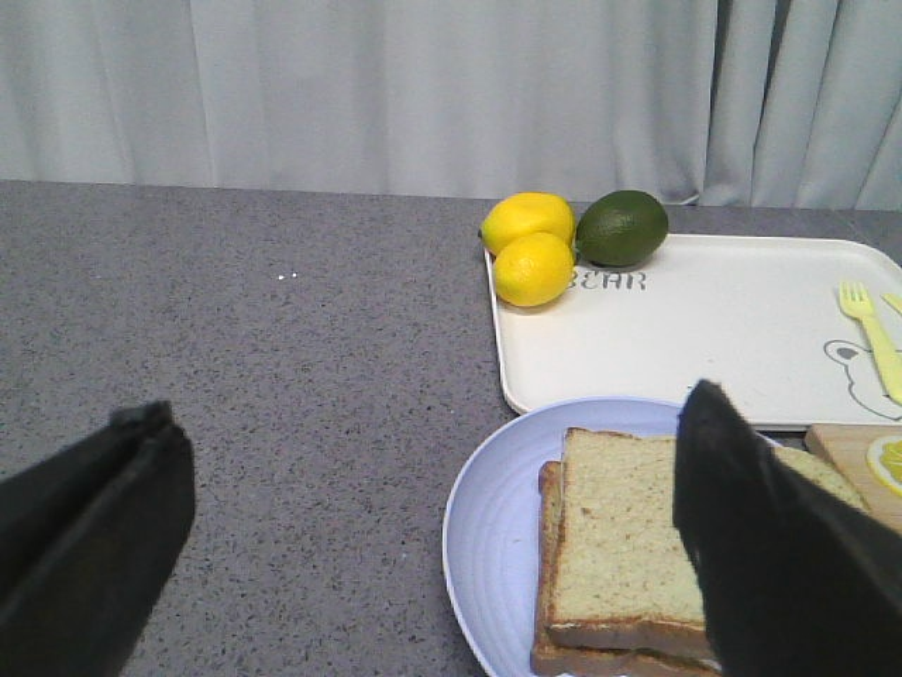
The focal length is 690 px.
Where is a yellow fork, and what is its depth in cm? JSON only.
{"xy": [856, 303], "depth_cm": 59.4}
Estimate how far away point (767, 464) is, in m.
0.08
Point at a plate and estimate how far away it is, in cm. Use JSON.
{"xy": [489, 529], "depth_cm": 37.3}
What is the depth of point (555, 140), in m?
0.73
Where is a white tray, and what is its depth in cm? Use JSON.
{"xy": [740, 313], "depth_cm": 58.3}
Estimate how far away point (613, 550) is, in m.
0.34
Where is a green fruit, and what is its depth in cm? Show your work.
Location: (622, 229)
Endpoints: (577, 228), (667, 228)
Size in pixels = 667 - 577 = 90 px
Physical size ≈ 7.7 cm
Distance = focal length * physical size / size in pixels = 690 * 7.7 / 90 = 59.0 cm
